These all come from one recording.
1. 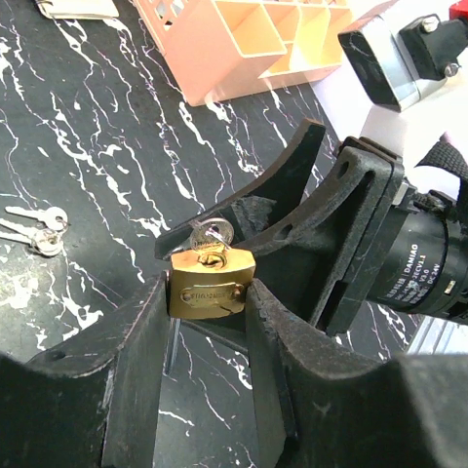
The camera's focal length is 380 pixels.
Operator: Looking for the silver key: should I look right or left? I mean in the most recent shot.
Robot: left
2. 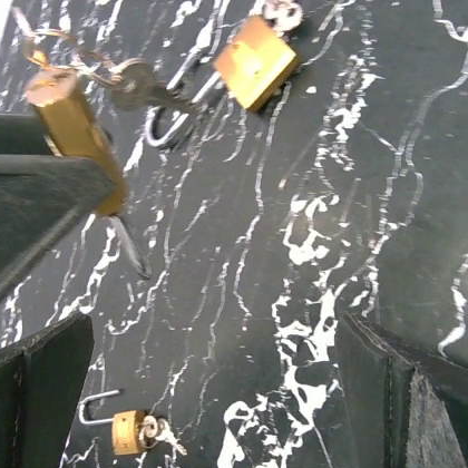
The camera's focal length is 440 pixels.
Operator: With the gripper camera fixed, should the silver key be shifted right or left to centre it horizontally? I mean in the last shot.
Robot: right
